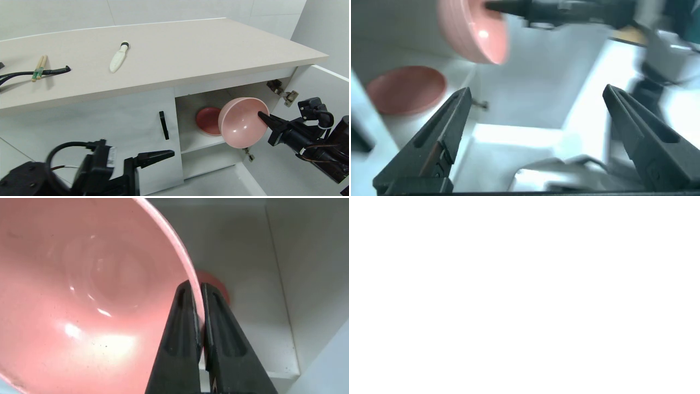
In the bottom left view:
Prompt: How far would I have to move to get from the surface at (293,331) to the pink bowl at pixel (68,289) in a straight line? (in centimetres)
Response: 32.3 centimetres

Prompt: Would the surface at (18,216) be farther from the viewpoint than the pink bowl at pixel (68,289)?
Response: no

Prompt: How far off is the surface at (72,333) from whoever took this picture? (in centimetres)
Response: 17.0 centimetres

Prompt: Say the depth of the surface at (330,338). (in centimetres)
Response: 22.4 centimetres

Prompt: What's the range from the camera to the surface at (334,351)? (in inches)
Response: 8.4 inches

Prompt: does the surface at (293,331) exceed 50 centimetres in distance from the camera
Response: no

